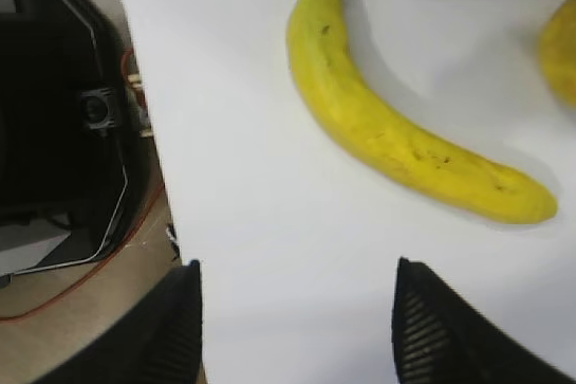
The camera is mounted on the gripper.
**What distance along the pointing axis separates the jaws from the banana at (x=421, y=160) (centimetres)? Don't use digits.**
Nineteen centimetres

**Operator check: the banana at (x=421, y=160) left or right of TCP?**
Right

